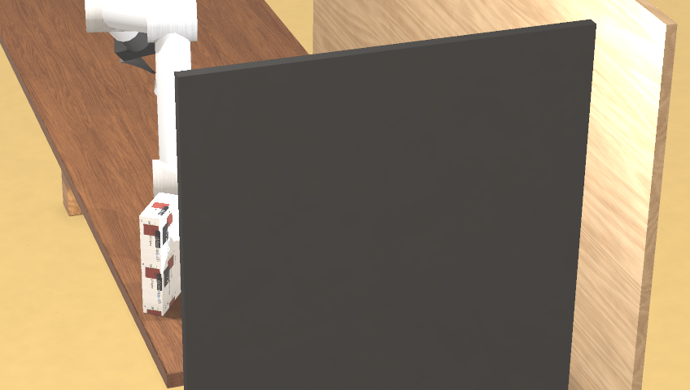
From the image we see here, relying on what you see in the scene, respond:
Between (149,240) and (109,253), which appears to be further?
(109,253)

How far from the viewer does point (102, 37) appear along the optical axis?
4.381 meters

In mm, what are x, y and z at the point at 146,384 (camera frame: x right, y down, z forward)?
(-468, 449, 4622)

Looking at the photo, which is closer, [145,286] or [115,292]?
[145,286]

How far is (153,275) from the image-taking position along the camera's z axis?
3.285 meters

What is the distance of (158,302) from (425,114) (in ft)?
2.191

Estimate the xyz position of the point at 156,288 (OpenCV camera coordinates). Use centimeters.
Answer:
(-31.7, 15.7, 329.5)

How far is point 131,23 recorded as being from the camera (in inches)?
138.06

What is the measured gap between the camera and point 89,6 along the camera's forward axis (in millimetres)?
3587

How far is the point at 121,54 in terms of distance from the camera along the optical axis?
3753mm

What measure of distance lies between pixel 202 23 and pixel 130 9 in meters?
0.960

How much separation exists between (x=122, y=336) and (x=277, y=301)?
6.275ft

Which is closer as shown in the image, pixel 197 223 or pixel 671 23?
pixel 197 223

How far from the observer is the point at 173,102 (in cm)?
341.7

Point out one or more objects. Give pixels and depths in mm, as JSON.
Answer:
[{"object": "box", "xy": [160, 253], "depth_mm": 3261}]

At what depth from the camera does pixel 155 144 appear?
3904mm

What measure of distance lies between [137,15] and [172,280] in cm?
49.4

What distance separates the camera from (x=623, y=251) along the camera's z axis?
3.442 m
